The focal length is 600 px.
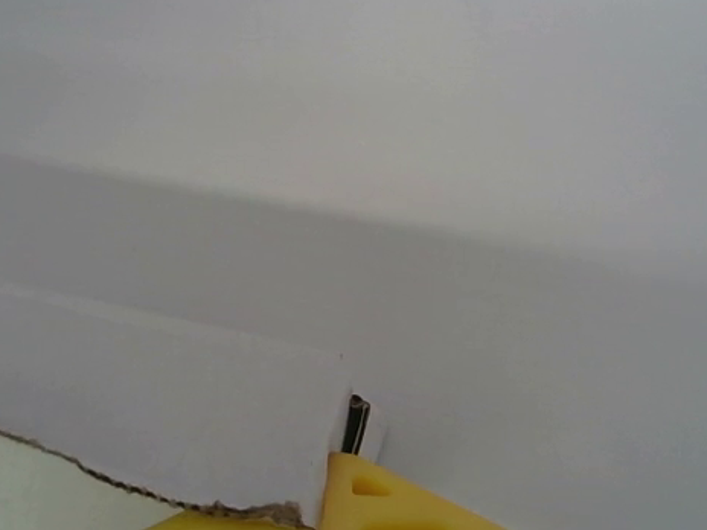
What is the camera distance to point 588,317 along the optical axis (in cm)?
20.1

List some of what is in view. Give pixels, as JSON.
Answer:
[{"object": "box", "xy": [128, 393]}]

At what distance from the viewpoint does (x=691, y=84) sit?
227 millimetres

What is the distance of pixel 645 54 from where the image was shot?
0.233 m

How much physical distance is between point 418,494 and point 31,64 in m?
0.260

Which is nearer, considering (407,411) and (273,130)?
(407,411)

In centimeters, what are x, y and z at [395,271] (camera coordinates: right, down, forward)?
(1.4, 0.2, 21.1)

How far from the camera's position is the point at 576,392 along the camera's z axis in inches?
7.60

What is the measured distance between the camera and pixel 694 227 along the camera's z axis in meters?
0.209

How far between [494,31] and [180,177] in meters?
0.137

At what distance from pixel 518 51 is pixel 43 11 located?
0.694 ft

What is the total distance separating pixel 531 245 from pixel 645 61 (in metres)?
0.088

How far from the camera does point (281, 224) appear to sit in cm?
22.0

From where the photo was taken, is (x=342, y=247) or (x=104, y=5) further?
(x=104, y=5)

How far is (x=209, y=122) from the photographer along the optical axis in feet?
0.778

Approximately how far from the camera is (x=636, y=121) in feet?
0.732

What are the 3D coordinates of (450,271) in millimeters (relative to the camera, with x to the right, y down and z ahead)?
(33, 2, 209)
